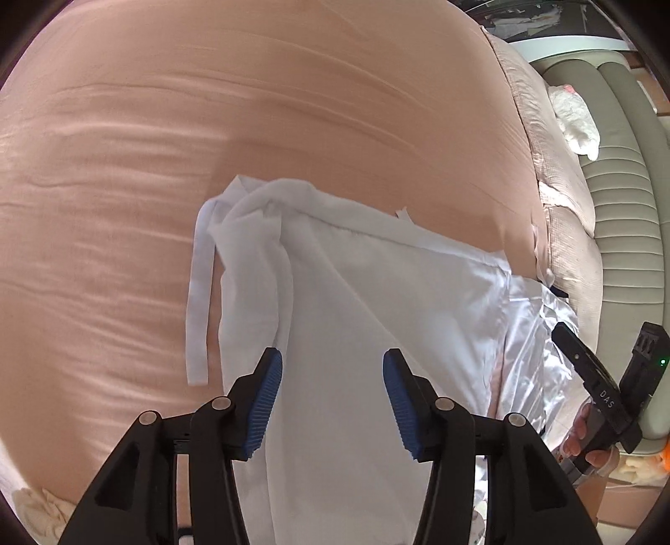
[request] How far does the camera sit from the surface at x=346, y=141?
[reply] Around 20.1 centimetres.
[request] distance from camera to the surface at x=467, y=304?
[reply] Around 25.7 centimetres.
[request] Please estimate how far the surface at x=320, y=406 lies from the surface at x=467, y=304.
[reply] Around 18.8 centimetres.
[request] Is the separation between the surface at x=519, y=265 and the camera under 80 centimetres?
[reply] Yes.
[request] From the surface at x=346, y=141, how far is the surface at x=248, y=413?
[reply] Around 21.4 centimetres.
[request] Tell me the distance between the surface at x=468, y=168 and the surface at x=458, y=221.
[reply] Around 8.6 centimetres.
